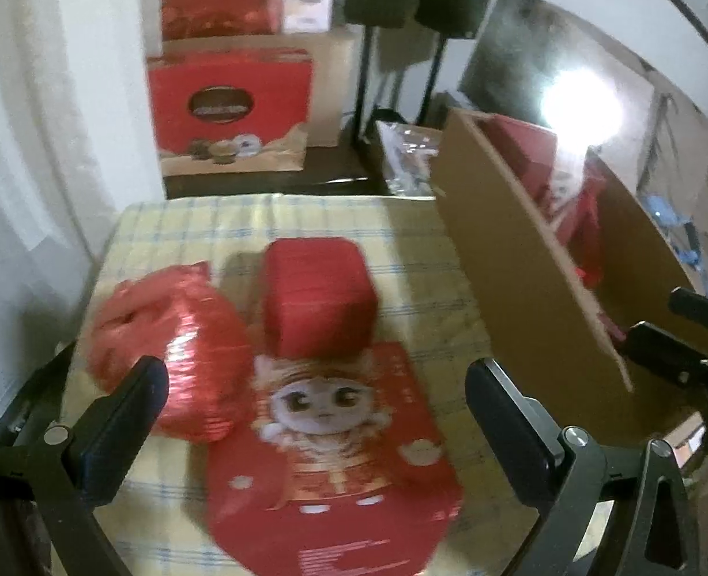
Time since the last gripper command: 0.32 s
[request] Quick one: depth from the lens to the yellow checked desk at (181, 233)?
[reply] About 321 mm from the camera.
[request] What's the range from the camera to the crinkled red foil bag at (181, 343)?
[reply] It's about 161 mm away.
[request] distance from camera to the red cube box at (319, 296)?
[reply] Its depth is about 230 mm.
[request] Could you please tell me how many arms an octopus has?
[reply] An octopus has eight arms.
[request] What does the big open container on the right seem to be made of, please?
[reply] Brown cardboard
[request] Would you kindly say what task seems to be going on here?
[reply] A gripper seems to be picking up or packing items from the table, possibly into the open container beside it.
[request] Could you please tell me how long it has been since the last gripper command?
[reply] 0.32 s
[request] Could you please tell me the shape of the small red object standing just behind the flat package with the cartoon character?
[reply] Roughly a cube
